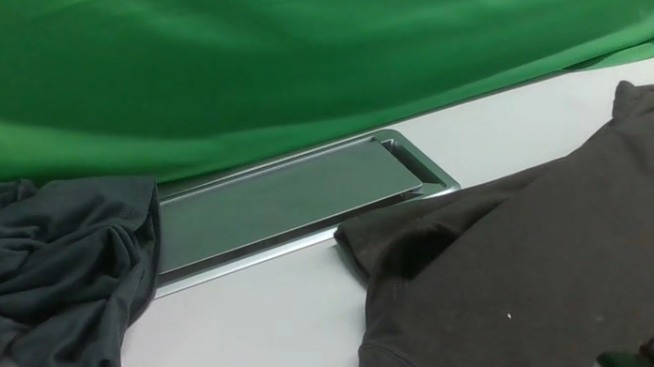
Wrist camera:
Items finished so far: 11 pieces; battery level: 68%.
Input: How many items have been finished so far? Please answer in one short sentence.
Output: So far, 11 pieces have been finished.
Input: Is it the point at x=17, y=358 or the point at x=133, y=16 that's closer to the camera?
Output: the point at x=17, y=358
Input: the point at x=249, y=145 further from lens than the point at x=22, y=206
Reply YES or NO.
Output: YES
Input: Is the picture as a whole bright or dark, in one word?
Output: Bright
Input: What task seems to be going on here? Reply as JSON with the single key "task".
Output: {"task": "handling or folding dark garments on a table"}
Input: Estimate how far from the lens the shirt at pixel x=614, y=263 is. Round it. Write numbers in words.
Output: forty-nine centimetres
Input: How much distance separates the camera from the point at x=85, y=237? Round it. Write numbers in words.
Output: fifty-two centimetres
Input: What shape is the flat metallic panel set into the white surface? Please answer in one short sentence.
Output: The metallic panel is a long rectangle.
